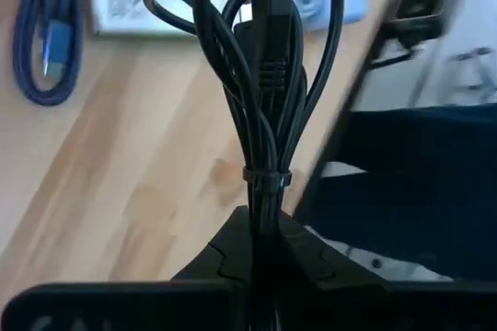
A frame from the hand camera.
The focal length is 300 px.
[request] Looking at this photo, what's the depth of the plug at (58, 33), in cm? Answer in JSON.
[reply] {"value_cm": 14.9}
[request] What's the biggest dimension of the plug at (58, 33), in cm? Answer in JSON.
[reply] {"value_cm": 2.8}
